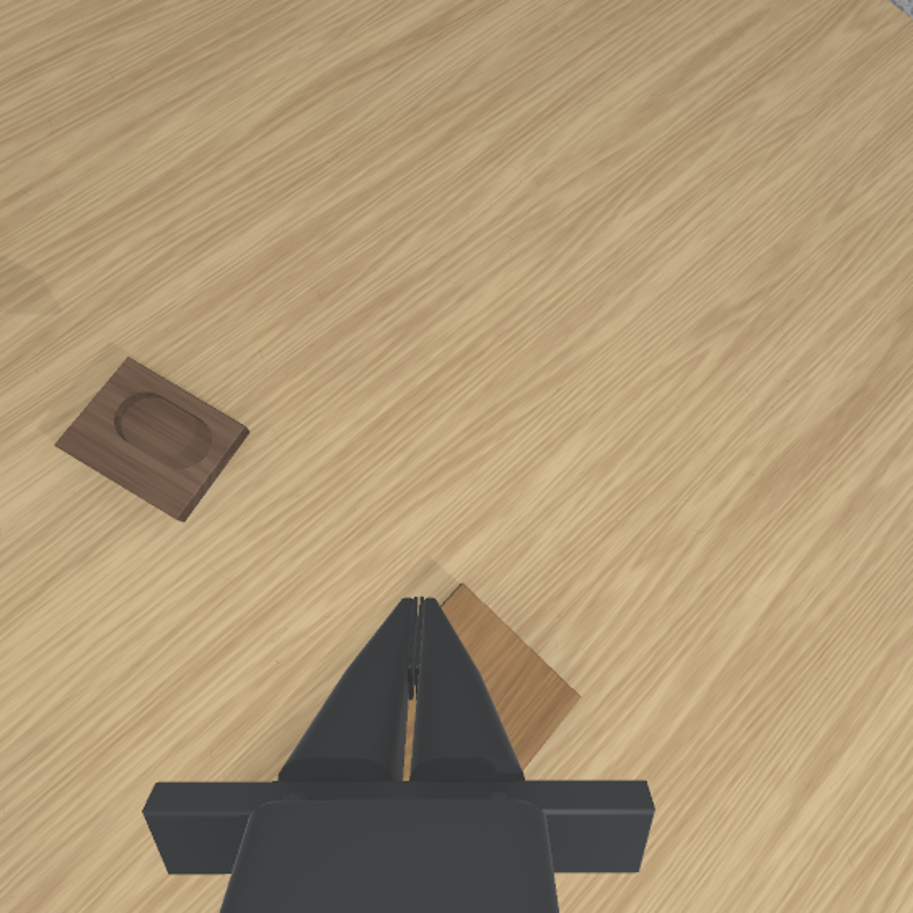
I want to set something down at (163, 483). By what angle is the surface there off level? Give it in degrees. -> 0
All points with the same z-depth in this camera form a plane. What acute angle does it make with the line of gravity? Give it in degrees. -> 74
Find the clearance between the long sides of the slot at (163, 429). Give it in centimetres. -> 3
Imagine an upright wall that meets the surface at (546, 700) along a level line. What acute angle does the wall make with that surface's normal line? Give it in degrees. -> 0
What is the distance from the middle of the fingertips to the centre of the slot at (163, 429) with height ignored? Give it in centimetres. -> 15
